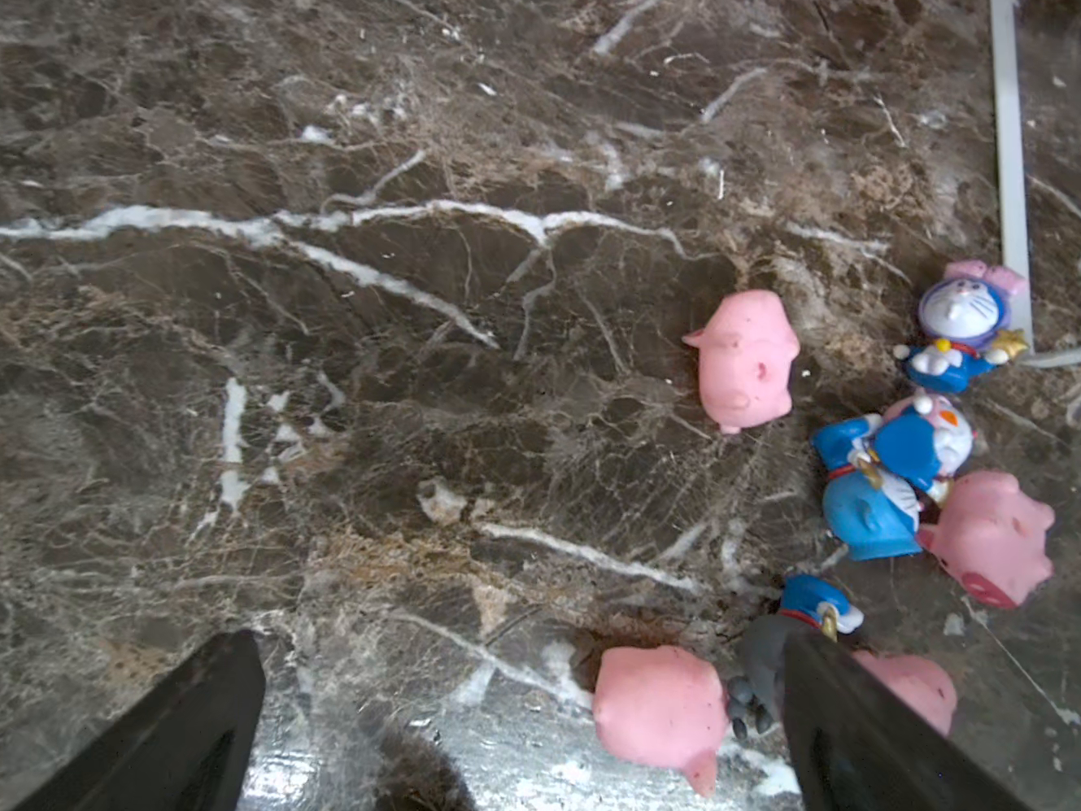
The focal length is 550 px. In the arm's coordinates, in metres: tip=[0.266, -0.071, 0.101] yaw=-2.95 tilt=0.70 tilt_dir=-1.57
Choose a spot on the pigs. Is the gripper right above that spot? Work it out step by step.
Pigs: at (660, 708)
Where the gripper would land: (473, 570)
Gap right in the picture ≈ 0.054 m
Gap up in the picture ≈ -0.035 m
Picture right, in the arm's axes = (cos(yaw), sin(yaw)) = (cos(-2.95), sin(-2.95)) = (-0.982, -0.190)
Picture up, in the arm's axes = (-sin(yaw), cos(yaw)) = (0.190, -0.982)
Move = gap right · picture right + gap up · picture up = 0.054 · (-0.982, -0.190) + (-0.035) · (0.190, -0.982) = (-0.060, 0.024) m
New position = tip + move = (0.266, -0.071) + (-0.060, 0.024) = (0.206, -0.047) m
Length of the move = √((-0.060)² + 0.024²) = 0.065 m
Lined up (within 0.02 m)? 0.065 ≥ 0.02, so no
